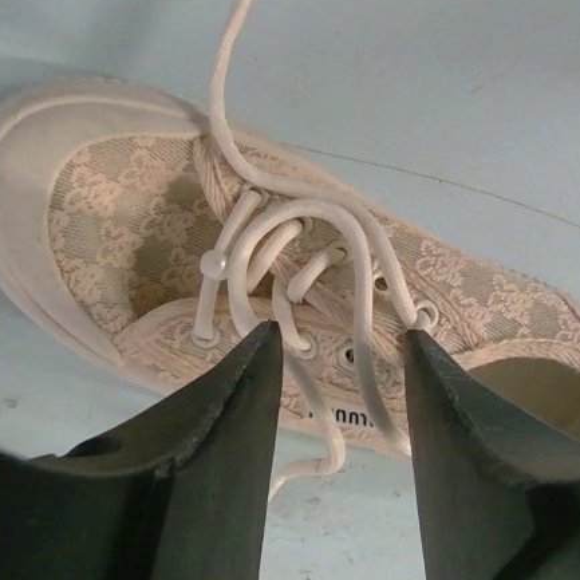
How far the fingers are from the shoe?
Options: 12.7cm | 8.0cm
8.0cm
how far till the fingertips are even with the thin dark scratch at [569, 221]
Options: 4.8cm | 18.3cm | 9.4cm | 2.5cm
9.4cm
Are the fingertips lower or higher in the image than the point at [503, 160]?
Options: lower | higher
lower
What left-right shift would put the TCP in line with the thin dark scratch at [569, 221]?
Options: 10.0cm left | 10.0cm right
10.0cm right
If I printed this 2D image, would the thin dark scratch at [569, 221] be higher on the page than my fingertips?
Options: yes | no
yes
